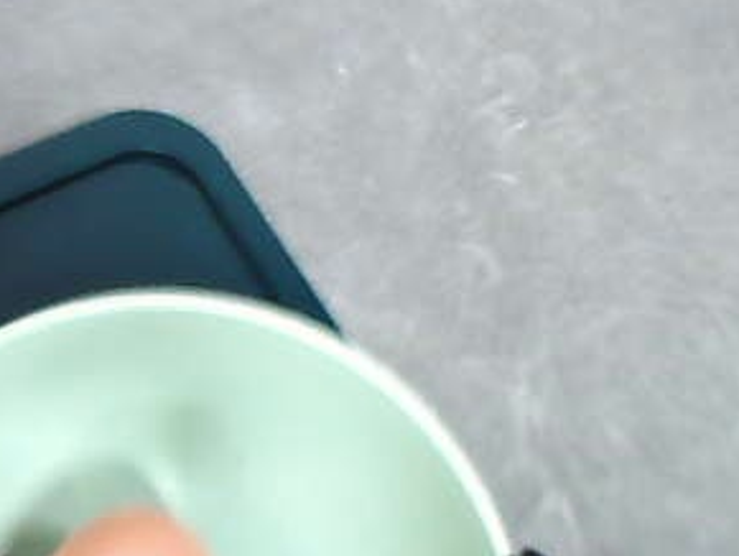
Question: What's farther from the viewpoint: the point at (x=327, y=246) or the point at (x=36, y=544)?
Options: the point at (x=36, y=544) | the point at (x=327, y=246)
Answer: the point at (x=327, y=246)

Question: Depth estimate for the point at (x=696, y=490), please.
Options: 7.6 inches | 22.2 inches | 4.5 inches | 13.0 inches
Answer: 13.0 inches

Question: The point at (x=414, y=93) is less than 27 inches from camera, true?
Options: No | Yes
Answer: Yes

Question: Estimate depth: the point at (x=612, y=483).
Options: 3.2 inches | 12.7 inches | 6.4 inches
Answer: 12.7 inches

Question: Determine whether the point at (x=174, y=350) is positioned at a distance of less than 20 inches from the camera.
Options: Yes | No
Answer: Yes

